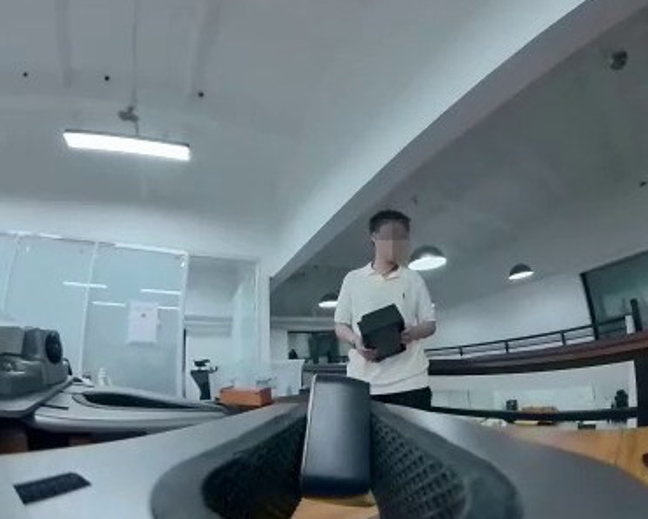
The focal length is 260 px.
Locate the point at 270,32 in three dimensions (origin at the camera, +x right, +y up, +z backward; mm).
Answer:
(-568, 2333, -2255)

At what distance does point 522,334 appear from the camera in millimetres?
5365

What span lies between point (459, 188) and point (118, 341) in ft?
18.424

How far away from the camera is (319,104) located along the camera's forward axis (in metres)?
2.929

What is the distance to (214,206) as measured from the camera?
3946mm

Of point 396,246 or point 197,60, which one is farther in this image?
point 197,60

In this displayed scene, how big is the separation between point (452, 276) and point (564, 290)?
3.146 metres

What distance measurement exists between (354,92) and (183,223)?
2.916 m

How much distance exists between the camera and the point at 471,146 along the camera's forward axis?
3.349 m

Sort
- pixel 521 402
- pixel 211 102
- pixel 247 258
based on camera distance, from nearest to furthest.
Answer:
pixel 211 102
pixel 247 258
pixel 521 402

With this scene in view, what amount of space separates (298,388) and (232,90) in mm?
3295

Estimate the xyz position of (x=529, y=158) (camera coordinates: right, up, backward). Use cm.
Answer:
(325.0, 164.7, -343.0)

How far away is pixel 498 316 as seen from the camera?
599.5 centimetres

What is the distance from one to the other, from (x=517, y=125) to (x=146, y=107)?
16.048ft

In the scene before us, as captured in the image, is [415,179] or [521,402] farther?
[521,402]

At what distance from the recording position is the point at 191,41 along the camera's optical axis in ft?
7.268

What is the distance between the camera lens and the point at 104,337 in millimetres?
2730

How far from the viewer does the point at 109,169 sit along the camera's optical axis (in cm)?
322.7

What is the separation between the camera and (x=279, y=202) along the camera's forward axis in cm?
410.5

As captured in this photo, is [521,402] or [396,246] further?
[521,402]

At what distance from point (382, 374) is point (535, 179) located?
4804 millimetres

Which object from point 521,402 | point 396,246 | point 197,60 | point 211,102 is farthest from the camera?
point 521,402

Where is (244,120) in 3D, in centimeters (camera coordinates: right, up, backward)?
(-105.6, 183.6, -323.3)
